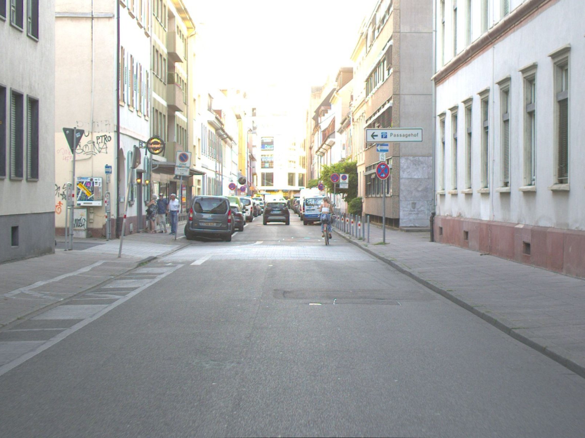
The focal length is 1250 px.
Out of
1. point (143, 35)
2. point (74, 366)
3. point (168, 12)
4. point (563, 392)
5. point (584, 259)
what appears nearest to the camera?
point (563, 392)

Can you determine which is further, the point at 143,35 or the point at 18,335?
the point at 143,35

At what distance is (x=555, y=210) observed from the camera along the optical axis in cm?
2593

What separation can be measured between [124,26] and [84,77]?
234 cm

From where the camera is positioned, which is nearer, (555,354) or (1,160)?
(555,354)

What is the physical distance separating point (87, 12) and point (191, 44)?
23.0 m

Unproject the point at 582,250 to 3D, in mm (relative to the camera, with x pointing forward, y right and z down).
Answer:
(23153, 5382, 591)

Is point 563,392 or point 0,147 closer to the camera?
point 563,392

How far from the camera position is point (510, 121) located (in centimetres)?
3135

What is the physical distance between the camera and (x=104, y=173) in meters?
45.6

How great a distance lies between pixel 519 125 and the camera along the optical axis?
30495mm

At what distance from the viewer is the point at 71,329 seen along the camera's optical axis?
1563cm

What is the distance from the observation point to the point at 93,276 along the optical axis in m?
26.7

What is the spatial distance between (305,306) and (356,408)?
9425mm

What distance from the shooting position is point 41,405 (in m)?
9.57

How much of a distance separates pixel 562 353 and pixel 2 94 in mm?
16673

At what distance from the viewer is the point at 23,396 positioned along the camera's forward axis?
10.1 m

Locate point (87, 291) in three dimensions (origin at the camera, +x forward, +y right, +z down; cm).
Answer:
(2270, -371, 131)

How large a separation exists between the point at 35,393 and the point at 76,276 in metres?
16.5

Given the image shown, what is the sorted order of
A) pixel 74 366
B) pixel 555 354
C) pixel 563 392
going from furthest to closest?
pixel 555 354
pixel 74 366
pixel 563 392

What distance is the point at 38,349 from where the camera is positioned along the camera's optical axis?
44.0 feet

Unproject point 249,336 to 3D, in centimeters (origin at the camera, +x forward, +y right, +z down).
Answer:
(1437, -49, 134)

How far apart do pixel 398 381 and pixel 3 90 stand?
17442 mm
